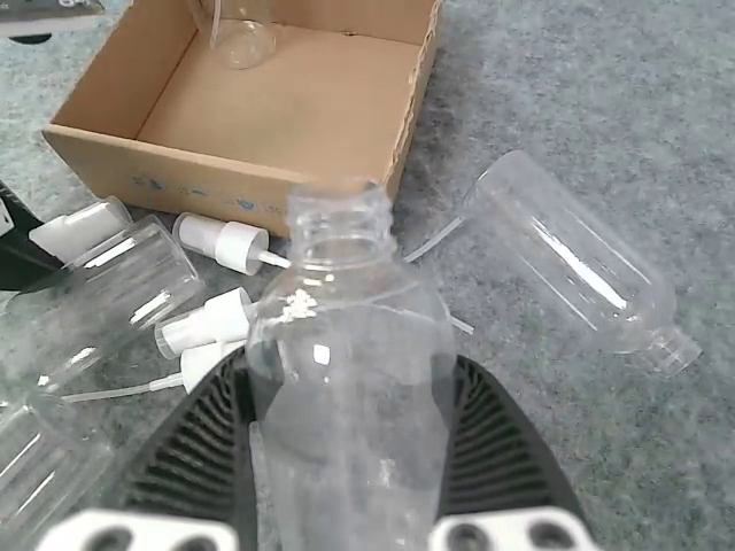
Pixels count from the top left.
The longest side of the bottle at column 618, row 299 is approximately 136 mm.
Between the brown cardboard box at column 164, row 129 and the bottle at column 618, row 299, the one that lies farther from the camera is the brown cardboard box.
